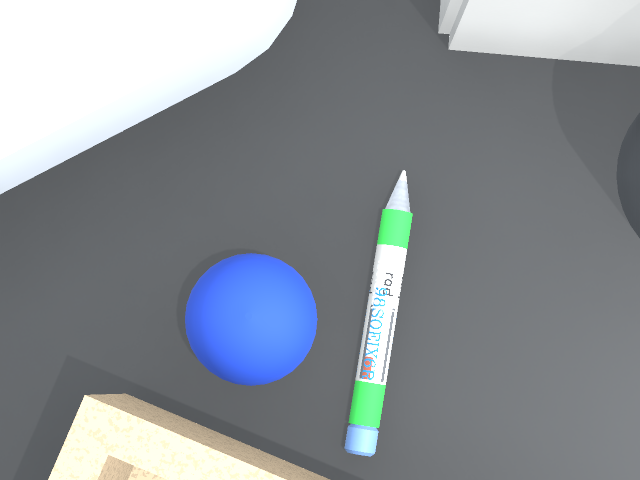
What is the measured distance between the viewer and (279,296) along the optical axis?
373 millimetres

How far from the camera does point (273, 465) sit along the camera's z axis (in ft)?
1.175

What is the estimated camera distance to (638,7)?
14.07 inches

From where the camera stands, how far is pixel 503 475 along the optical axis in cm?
40.3

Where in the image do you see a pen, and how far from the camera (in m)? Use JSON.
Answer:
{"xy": [380, 322], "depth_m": 0.399}

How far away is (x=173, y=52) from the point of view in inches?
14.89

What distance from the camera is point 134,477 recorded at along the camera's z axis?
0.397 metres

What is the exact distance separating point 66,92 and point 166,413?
0.336ft

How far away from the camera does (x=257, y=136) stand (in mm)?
414

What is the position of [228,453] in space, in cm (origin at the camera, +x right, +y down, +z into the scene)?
(-2.2, 5.2, 33.3)

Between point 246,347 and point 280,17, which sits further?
point 280,17

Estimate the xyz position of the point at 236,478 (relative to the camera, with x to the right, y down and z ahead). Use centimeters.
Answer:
(-2.0, 5.7, 32.6)

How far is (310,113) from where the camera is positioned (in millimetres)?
415

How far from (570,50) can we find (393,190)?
6.7 centimetres

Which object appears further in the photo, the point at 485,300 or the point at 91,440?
the point at 485,300

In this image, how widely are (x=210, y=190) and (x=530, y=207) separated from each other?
0.097 metres

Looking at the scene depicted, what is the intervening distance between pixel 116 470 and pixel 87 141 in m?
0.102

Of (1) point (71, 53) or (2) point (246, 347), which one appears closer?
(2) point (246, 347)
